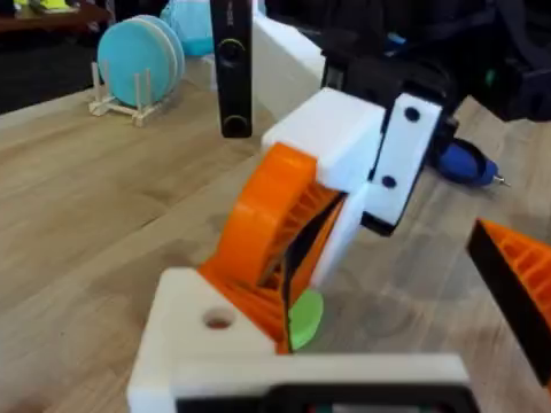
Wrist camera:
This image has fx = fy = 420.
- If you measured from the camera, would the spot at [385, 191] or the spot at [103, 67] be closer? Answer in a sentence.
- It's the spot at [385, 191].
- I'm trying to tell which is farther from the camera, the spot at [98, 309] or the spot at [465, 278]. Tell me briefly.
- Looks like the spot at [465, 278].
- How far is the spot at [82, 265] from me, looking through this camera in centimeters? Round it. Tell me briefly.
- Roughly 37 cm.
